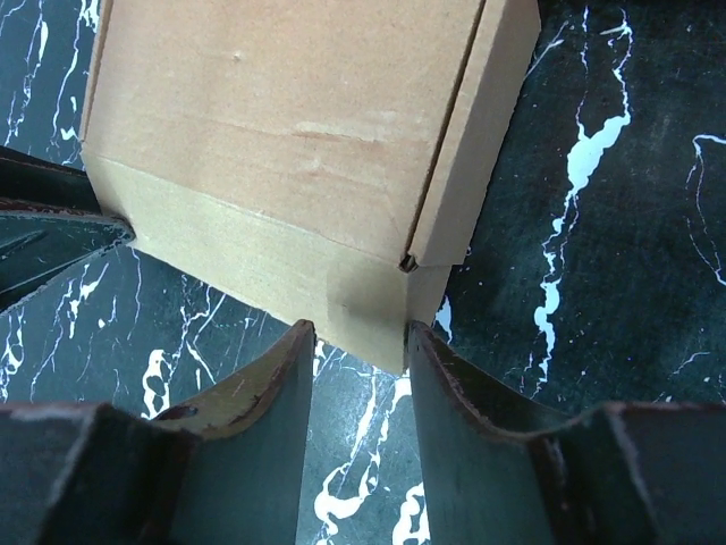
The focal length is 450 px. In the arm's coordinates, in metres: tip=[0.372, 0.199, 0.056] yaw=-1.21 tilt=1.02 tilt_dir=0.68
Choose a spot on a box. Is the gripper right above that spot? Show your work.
Box: at (296, 152)
Going straight down, the gripper lands at: (368, 334)
Gap right in the picture ≈ -0.018 m
Gap up in the picture ≈ 0.061 m
Picture right, in the arm's axes = (cos(yaw), sin(yaw)) = (cos(-1.21), sin(-1.21)) = (0.353, -0.936)
Picture up, in the arm's axes = (-sin(yaw), cos(yaw)) = (0.936, 0.353)
Move = gap right * picture right + gap up * picture up = -0.018 * (0.353, -0.936) + 0.061 * (0.936, 0.353) = (0.051, 0.038) m
New position = tip + move = (0.372, 0.199) + (0.051, 0.038) = (0.423, 0.237) m
Length of the move = sqrt(0.051^2 + 0.038^2) = 0.064 m
Lined up (within 0.02 m)? 0.064 >= 0.02, so no
